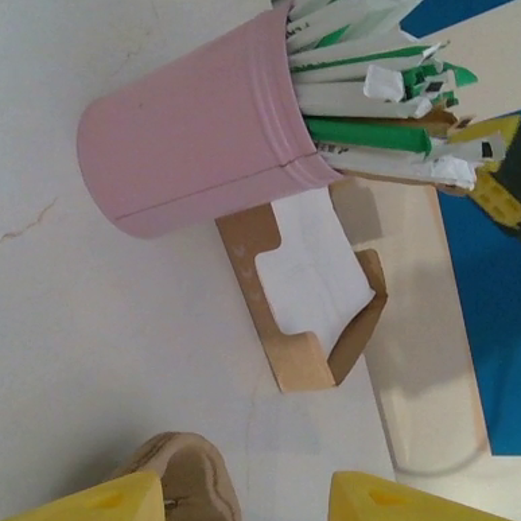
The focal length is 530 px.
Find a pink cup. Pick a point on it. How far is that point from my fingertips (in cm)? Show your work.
Where the fingertips would meet: at (246, 497), depth ≈ 9.4 cm
Pink cup: at (205, 140), depth ≈ 29.4 cm
Forward = object depth - fingertip depth = 29.4 - 9.4 = 20.0 cm
Right of the fingertips ≈ -2.0 cm
Down from the fingertips ≈ -12.4 cm
Total distance = √(forward² + right² + down²) = √(20.0² + (-2.0)² + (-12.4)²) = 23.6 cm
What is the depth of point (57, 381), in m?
0.306
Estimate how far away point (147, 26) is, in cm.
42.2
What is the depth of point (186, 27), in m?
0.468
